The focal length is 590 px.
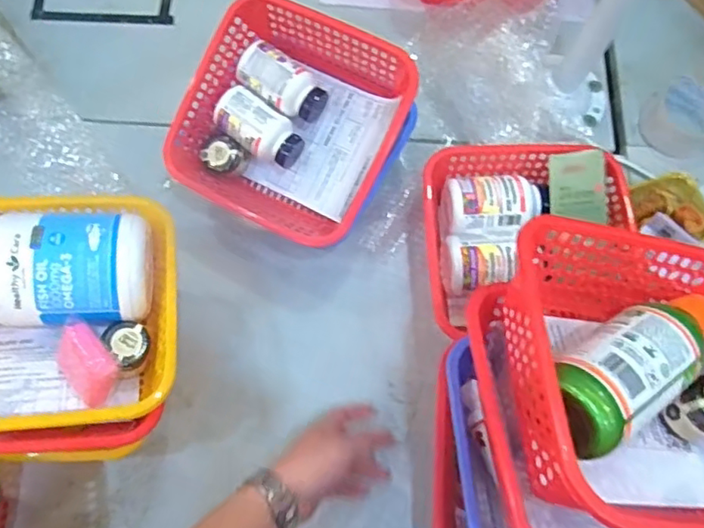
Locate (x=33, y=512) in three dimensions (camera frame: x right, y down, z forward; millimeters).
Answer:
(-326, 254, 587)

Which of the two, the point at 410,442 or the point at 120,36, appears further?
the point at 120,36

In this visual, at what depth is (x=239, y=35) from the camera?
64.5cm

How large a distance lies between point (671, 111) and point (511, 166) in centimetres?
24.0

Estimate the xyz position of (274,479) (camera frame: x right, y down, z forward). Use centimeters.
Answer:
(-6.7, 18.2, 49.8)

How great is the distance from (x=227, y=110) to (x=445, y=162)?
0.25 m

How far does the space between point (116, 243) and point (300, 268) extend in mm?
249

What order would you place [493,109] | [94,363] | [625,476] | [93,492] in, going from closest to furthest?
[625,476], [94,363], [93,492], [493,109]

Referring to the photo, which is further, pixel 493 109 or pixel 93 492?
pixel 493 109

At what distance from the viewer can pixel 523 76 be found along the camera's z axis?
693mm

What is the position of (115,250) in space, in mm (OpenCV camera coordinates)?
(-205, -12, 496)

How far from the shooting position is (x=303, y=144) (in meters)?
0.67

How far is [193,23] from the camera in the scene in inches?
32.06

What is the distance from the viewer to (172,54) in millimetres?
809

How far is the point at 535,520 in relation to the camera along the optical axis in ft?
1.50

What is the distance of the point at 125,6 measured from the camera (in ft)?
2.65

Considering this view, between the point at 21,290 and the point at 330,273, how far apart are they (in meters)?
0.34

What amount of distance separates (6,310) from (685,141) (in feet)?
2.60

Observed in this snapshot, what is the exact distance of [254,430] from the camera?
64.0 centimetres

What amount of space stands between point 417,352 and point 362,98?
0.975 ft

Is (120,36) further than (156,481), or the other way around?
(120,36)

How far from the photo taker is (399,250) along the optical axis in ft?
2.32

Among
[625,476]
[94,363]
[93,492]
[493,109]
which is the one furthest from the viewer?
[493,109]
